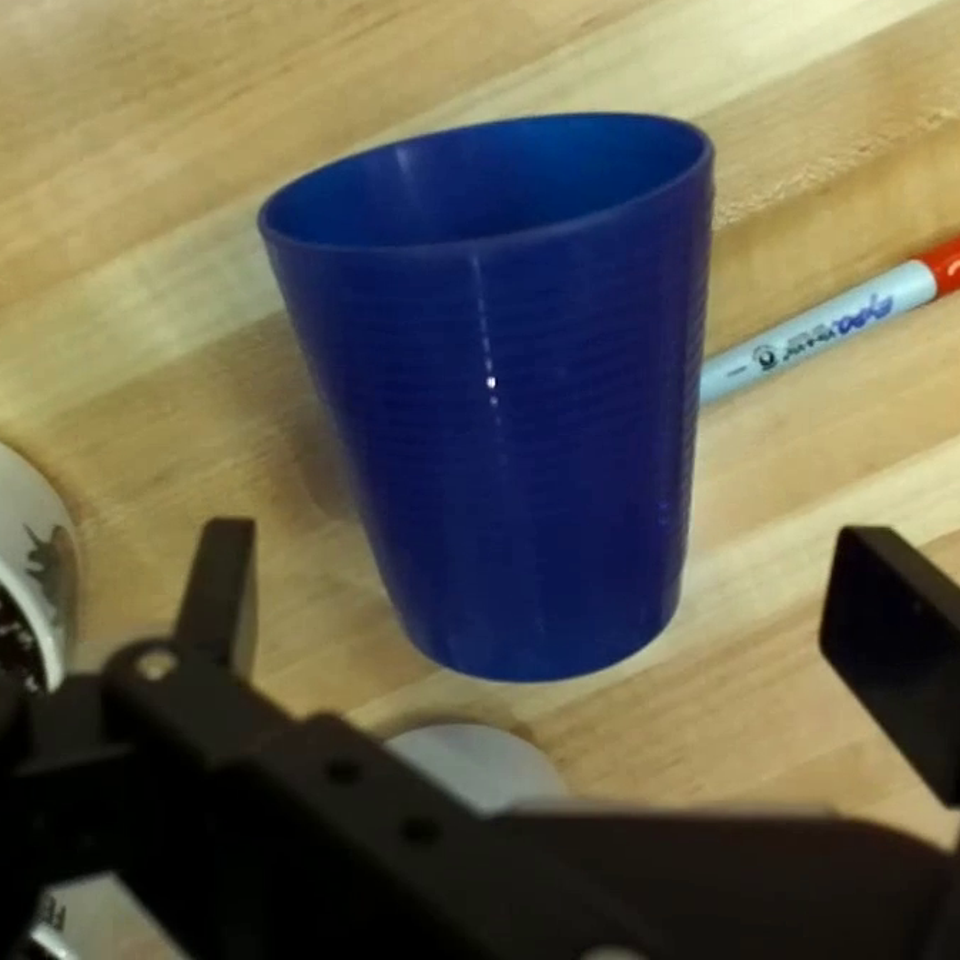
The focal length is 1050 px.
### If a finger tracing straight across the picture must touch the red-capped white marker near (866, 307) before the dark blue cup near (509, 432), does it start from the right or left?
right

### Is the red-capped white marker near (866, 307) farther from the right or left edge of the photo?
left

